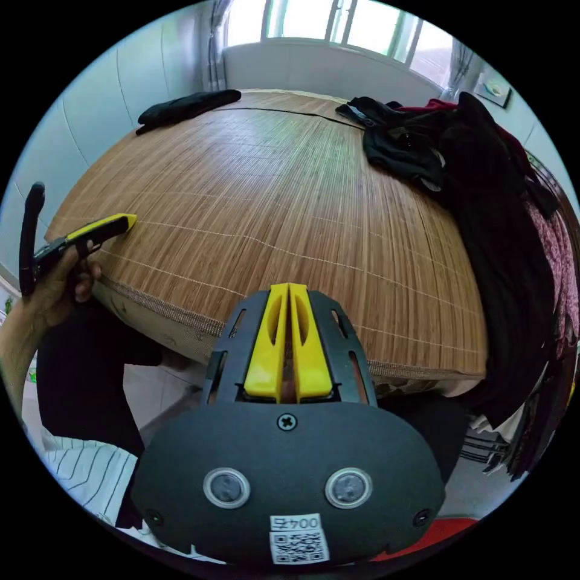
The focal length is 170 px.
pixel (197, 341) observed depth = 0.197 m
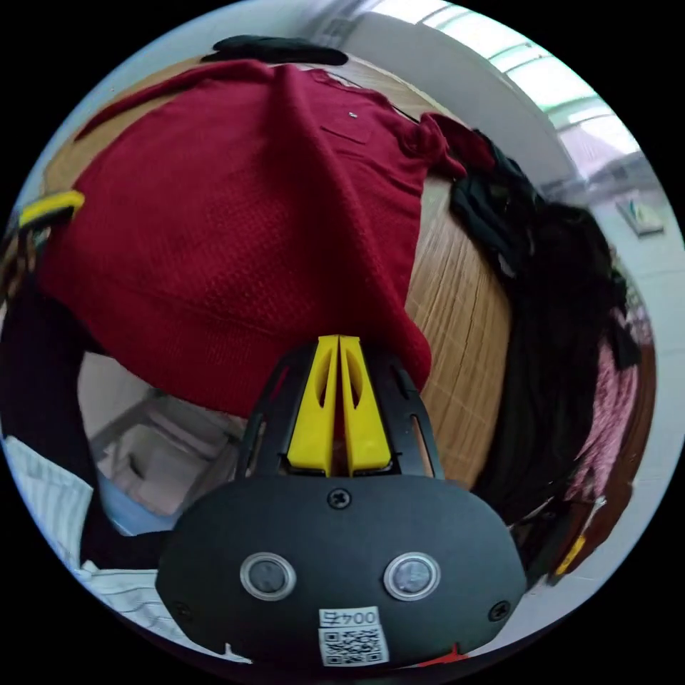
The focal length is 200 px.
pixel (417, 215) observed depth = 0.261 m
